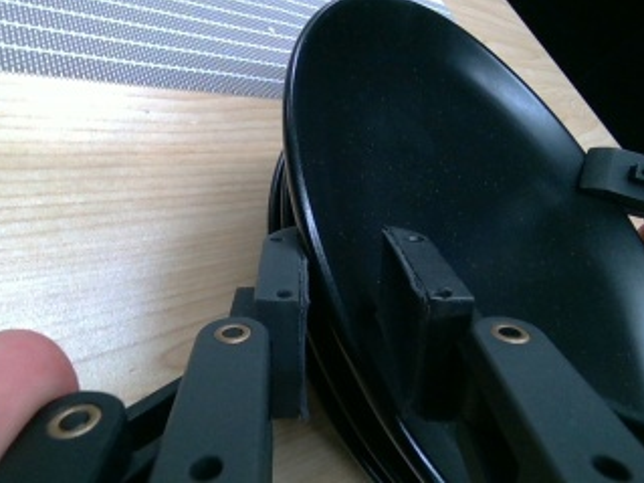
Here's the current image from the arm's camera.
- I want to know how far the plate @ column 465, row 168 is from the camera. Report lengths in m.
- about 0.201 m
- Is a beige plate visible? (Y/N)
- N
